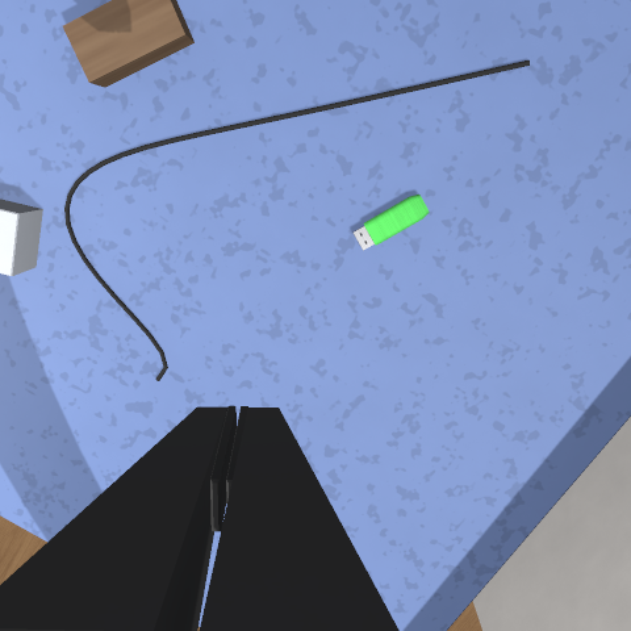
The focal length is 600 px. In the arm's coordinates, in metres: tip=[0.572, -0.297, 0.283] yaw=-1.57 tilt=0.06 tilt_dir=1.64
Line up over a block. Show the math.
Block: at (126, 37)
Spot straight below the gripper: (298, 239)
Offset right in the image ≈ -0.105 m
Offset up in the image ≈ 0.125 m
Image right, in the arm's axes = (cos(yaw), sin(yaw)) = (cos(-1.57), sin(-1.57)) = (0.001, -1.000)
Image up, in the arm's axes = (-sin(yaw), cos(yaw)) = (1.000, 0.001)
Move = offset right × image right + offset up × image up = -0.105 × (0.001, -1.000) + 0.125 × (1.000, 0.001) = (0.125, 0.105) m
Target = tip + move = (0.572, -0.297) + (0.125, 0.105) = (0.697, -0.192) m
Distance to move = √(0.125² + 0.105²) = 0.163 m
Already lined up (within 0.02 m)? 0.163 ≥ 0.02, so no
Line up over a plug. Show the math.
Plug: at (392, 221)
Spot straight below the gripper: (298, 239)
Offset right in the image ≈ 0.063 m
Offset up in the image ≈ 0.014 m
Image right, in the arm's axes = (cos(yaw), sin(yaw)) = (cos(-1.57), sin(-1.57)) = (0.001, -1.000)
Image up, in the arm's axes = (-sin(yaw), cos(yaw)) = (1.000, 0.001)
Move = offset right × image right + offset up × image up = 0.063 × (0.001, -1.000) + 0.014 × (1.000, 0.001) = (0.014, -0.063) m
Target = tip + move = (0.572, -0.297) + (0.014, -0.063) = (0.586, -0.360) m
Distance to move = √(0.014² + (-0.063)²) = 0.065 m
Already lined up (within 0.02 m)? 0.065 ≥ 0.02, so no
